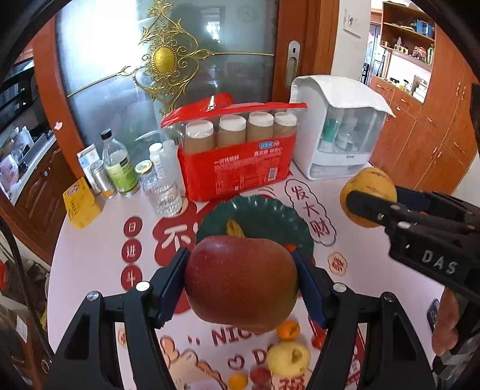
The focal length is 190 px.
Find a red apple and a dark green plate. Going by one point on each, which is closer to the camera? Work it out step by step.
Red apple: at (241, 281), depth ≈ 7.9 cm
Dark green plate: at (264, 216), depth ≈ 41.4 cm
Depths: 7.9 < 41.4
Closer: red apple
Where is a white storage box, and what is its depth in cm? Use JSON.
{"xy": [342, 129], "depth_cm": 40.1}
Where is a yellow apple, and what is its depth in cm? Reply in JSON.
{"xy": [288, 358], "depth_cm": 19.2}
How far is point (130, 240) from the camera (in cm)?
37.5
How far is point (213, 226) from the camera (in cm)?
38.8
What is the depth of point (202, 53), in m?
0.34
